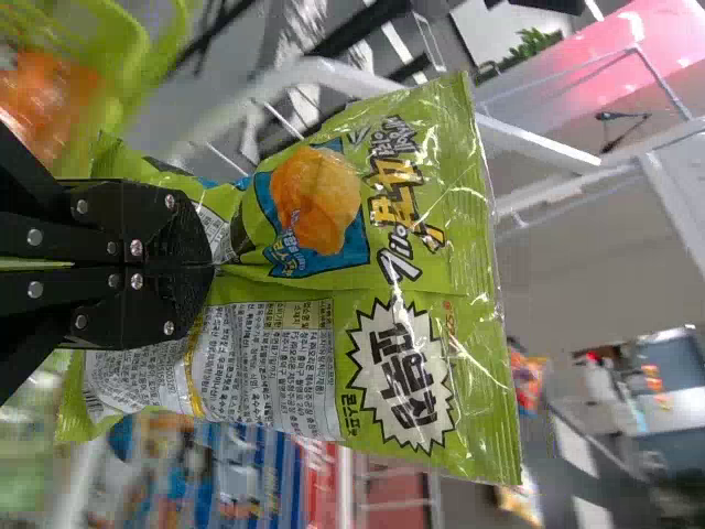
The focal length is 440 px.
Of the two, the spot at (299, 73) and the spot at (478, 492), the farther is the spot at (478, 492).
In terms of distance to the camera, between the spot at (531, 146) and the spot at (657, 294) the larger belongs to the spot at (657, 294).
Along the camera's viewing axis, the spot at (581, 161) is 40.4cm out.
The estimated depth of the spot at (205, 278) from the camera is 15.8cm.
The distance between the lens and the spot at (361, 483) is 43.6cm.
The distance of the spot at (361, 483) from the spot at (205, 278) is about 35.8cm.
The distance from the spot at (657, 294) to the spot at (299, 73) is 172.9cm.
